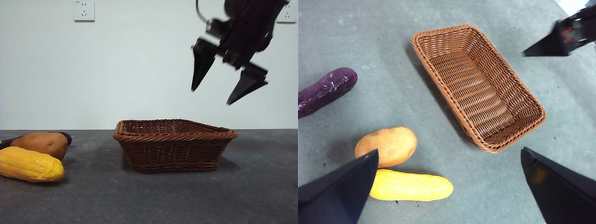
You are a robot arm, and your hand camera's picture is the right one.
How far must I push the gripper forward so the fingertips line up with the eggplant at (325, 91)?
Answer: 8.9 inches
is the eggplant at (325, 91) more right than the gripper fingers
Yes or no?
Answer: No
